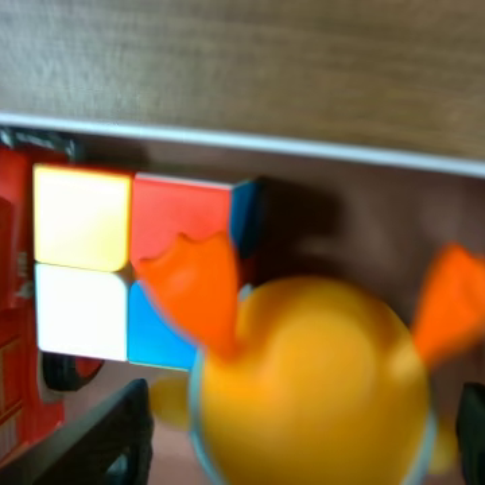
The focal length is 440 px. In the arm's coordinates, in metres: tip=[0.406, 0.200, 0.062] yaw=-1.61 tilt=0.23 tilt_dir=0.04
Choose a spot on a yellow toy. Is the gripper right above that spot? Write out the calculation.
Yellow toy: pixel (302, 403)
Going straight down, the gripper lands at: (308, 387)
Gap right in the picture: about -0.002 m
Gap up in the picture: about -0.004 m
Picture right, in the arm's axes = (cos(yaw), sin(yaw)) = (cos(-1.61), sin(-1.61)) = (-0.039, -0.999)
Picture up, in the arm's axes = (-sin(yaw), cos(yaw)) = (0.999, -0.039)
Move = gap right * picture right + gap up * picture up = -0.002 * (-0.039, -0.999) + (-0.004) * (0.999, -0.039) = (-0.004, 0.002) m
Goal = tip + move = (0.406, 0.200) + (-0.004, 0.002) = (0.402, 0.202) m
Length of the move = sqrt((-0.004)^2 + 0.002^2) = 0.004 m
Lined up (within 0.02 m)? 0.004 < 0.02, so yes
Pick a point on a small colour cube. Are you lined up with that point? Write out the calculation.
Small colour cube: pixel (80, 196)
Going straight down, the gripper lands at: (308, 387)
Gap right in the picture: about -0.057 m
Gap up in the picture: about 0.043 m
Picture right, in the arm's axes = (cos(yaw), sin(yaw)) = (cos(-1.61), sin(-1.61)) = (-0.039, -0.999)
Picture up, in the arm's axes = (-sin(yaw), cos(yaw)) = (0.999, -0.039)
Move = gap right * picture right + gap up * picture up = -0.057 * (-0.039, -0.999) + 0.043 * (0.999, -0.039) = (0.045, 0.055) m
Goal = tip + move = (0.406, 0.200) + (0.045, 0.055) = (0.451, 0.255) m
Length of the move = sqrt(0.045^2 + 0.055^2) = 0.071 m
Lined up (within 0.02 m)? 0.071 >= 0.02, so no
